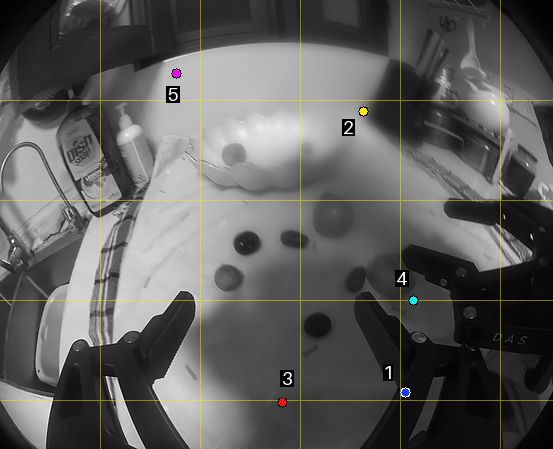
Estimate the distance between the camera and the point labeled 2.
52.5 centimeters.
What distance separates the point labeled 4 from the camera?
16.9 centimeters.
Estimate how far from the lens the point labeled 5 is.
30.7 centimeters.
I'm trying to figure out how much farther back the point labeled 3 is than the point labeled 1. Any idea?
8.3 centimeters.
